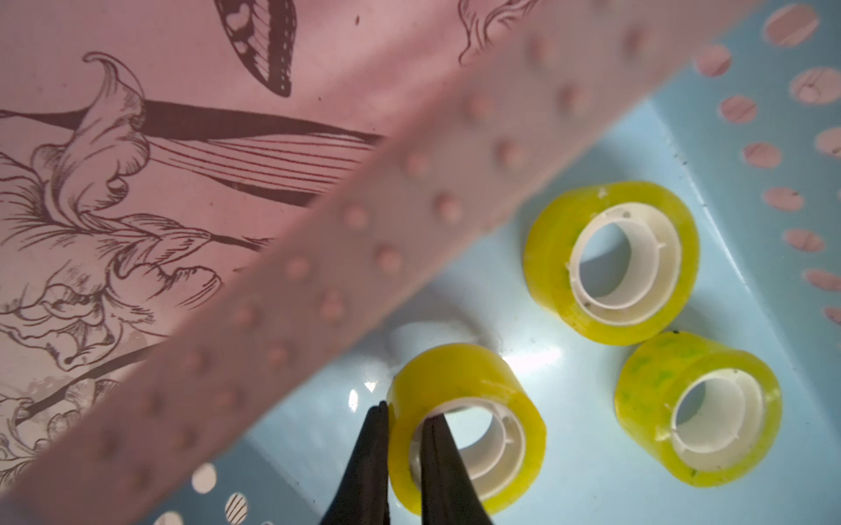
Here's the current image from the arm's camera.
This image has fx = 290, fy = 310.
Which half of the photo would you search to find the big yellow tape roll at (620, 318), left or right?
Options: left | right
right
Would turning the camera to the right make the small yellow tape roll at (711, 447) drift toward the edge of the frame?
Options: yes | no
no
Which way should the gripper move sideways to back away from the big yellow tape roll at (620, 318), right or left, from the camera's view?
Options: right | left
left
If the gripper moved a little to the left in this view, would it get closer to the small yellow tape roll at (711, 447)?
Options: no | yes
no
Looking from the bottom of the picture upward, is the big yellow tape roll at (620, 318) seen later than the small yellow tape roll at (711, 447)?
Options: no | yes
yes
